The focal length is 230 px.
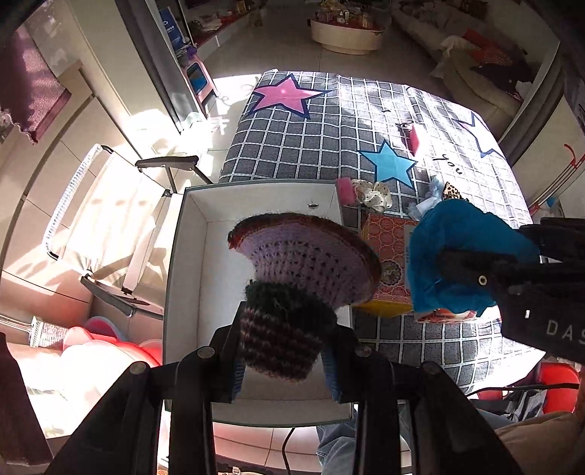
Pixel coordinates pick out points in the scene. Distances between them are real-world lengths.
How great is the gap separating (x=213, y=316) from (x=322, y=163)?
0.333 meters

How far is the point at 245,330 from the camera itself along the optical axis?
0.259 ft

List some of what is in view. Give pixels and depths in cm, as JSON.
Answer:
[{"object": "checked star-print table cover", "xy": [326, 136], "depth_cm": 45.5}, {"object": "red patterned carton", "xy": [387, 257], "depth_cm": 19.2}]

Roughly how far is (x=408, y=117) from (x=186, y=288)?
62.7 centimetres

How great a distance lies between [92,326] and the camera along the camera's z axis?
27.59 inches

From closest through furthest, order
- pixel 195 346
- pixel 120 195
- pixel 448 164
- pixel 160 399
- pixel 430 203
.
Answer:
pixel 160 399
pixel 195 346
pixel 430 203
pixel 448 164
pixel 120 195

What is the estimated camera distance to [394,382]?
0.060m

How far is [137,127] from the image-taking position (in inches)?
35.73

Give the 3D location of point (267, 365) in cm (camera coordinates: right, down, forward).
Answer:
(-0.8, 4.4, 7.1)

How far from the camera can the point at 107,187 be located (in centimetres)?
56.1

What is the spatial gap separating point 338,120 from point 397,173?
0.185 meters

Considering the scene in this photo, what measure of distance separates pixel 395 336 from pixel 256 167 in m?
0.377

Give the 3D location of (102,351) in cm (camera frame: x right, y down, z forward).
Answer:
(-48.3, 28.4, 38.3)

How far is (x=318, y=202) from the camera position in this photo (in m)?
0.332

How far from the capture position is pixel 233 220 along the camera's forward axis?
372 mm

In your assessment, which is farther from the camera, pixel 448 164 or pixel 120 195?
pixel 120 195

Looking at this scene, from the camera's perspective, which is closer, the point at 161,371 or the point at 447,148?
the point at 161,371

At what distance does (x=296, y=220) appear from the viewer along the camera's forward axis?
0.091m
